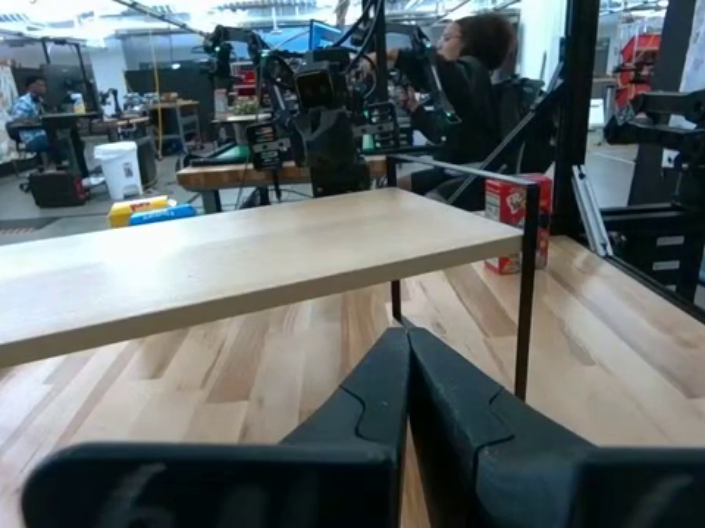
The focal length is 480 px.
Query: Which of these is closer to the viewer: point [575, 87] or point [3, 275]? Use a full sentence.
Result: Of point [575, 87] and point [3, 275], the camera is closer to point [3, 275].
Query: distance from point [52, 280] to point [243, 163]? Use a full sentence.
Result: distance from point [52, 280] to point [243, 163] is roughly 1533 mm
Query: Between point [3, 275] and point [385, 365], how far is it? Use a full sentence.
Result: The direct distance between point [385, 365] and point [3, 275] works out to 321 mm.
